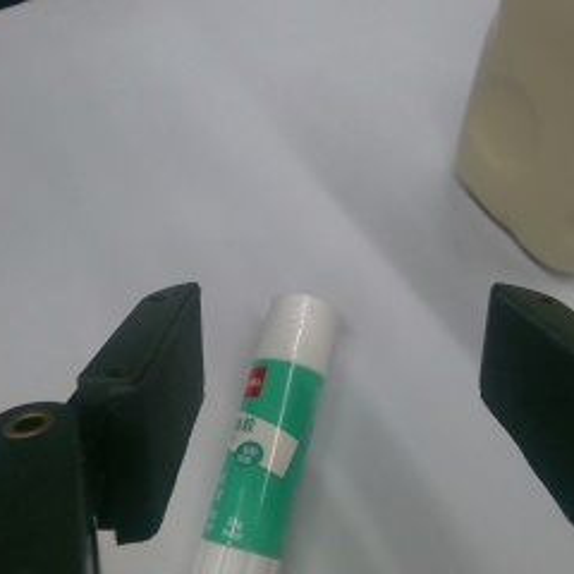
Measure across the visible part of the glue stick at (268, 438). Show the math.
True size ≈ 2.3 cm
Edges: (236, 430), (305, 448)
Apparent size = √((305 - 236)² + (448 - 430)²) = 71 px
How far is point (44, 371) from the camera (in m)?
0.202
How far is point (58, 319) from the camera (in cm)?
21.3
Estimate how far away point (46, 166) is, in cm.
25.7
